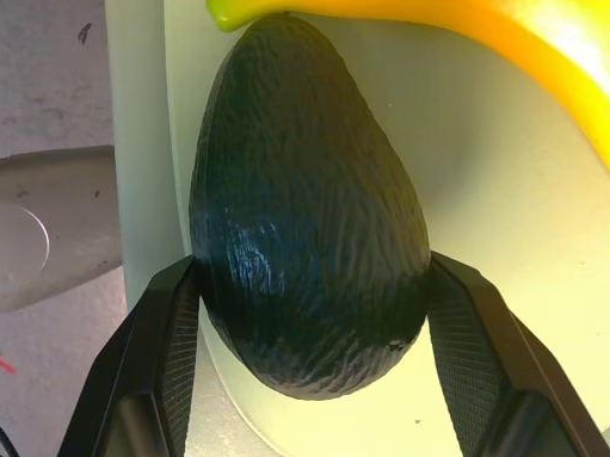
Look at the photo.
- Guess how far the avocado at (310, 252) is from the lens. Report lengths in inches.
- 3.7 in
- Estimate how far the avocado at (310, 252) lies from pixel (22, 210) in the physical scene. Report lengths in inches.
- 6.6 in
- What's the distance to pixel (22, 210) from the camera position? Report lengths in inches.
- 7.9 in
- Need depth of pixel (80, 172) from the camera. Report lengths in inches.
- 9.0 in
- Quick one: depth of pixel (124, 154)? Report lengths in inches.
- 5.4 in
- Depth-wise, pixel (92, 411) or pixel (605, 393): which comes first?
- pixel (92, 411)
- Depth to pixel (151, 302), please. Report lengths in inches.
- 3.7 in
